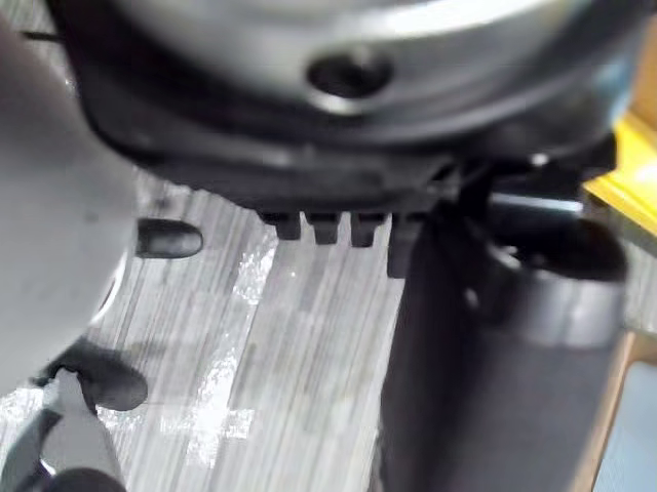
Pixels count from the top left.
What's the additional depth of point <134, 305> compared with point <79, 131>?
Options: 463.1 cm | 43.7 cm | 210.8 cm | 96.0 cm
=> 43.7 cm
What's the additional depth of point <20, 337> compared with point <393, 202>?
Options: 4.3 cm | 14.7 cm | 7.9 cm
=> 4.3 cm
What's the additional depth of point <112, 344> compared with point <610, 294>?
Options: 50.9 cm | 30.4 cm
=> 50.9 cm
